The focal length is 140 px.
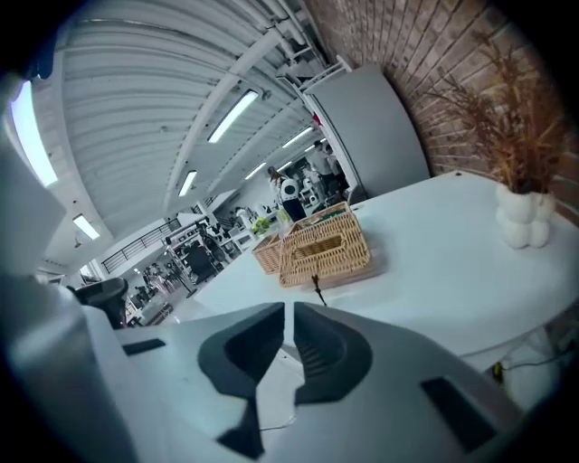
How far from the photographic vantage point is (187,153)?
7.067 feet

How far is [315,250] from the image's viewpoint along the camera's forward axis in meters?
0.290

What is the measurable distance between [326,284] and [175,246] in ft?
16.244

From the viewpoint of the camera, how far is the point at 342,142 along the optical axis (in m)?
0.807

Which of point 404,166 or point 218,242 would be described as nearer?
point 404,166

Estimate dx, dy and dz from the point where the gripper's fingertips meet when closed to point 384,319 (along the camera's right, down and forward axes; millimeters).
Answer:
(133, 62, 37)

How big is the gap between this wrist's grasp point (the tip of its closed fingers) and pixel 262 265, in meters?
0.324

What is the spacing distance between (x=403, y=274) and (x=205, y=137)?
3.597 meters

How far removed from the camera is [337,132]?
0.783m

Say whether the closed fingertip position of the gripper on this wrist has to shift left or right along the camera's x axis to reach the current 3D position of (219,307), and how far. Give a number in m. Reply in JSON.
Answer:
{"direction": "left", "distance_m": 0.228}

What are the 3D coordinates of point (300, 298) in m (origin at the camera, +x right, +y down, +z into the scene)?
(0.023, 0.137, 0.268)

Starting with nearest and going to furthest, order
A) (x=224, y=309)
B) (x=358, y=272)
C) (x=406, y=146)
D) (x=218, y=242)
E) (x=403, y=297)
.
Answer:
(x=403, y=297) < (x=358, y=272) < (x=224, y=309) < (x=406, y=146) < (x=218, y=242)

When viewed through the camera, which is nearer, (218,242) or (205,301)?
(205,301)

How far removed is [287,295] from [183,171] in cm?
412.4

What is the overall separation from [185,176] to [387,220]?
14.644ft

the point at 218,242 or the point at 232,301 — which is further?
the point at 218,242

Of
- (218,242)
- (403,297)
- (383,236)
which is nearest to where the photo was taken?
(403,297)

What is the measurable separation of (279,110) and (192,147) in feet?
7.590

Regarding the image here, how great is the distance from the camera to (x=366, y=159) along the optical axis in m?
0.790

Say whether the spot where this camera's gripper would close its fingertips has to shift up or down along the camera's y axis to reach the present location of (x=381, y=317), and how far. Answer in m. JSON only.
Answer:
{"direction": "down", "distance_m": 0.062}

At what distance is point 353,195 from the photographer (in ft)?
2.350

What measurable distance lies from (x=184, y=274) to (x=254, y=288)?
4819 mm

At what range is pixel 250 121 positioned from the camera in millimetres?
2691

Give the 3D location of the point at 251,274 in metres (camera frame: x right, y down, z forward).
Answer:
(-0.153, 0.164, 0.521)

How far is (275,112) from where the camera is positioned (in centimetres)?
281.9

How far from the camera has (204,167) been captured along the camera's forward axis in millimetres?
3431

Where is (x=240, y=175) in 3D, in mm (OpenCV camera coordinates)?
(-1712, -1991, 4383)
